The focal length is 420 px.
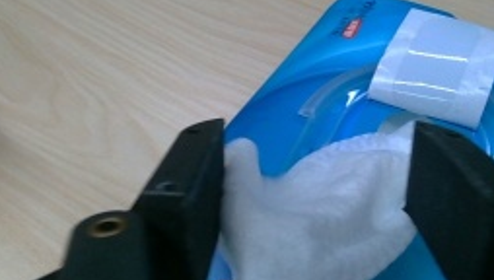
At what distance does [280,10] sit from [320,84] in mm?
152

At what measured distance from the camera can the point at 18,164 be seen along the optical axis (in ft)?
0.713

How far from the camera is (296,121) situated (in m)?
0.148

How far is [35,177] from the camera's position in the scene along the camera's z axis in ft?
0.695

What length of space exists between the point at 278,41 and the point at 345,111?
136 millimetres

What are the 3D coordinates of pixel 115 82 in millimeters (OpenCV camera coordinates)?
(-76, -34, 251)

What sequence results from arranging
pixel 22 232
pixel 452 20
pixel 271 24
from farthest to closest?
pixel 271 24 → pixel 22 232 → pixel 452 20

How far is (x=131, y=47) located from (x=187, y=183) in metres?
0.215

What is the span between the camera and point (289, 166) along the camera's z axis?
12.6 centimetres

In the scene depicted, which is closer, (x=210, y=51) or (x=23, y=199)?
(x=23, y=199)

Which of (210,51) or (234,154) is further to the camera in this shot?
(210,51)

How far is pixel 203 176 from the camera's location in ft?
0.262

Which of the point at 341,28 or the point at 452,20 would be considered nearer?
the point at 452,20

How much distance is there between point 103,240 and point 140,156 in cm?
15.6

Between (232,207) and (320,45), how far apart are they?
0.322 ft

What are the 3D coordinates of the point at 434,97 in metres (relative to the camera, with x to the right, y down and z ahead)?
(0.063, -0.014, 0.137)

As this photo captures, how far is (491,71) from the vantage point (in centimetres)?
13.5

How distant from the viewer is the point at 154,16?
288mm

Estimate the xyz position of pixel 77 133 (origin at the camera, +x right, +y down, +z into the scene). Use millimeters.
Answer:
(-89, -4, 228)

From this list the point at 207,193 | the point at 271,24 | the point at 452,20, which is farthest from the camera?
the point at 271,24

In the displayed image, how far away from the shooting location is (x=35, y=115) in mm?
237

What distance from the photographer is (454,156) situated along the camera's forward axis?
7.8 cm

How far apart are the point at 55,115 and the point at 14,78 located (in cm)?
4.3
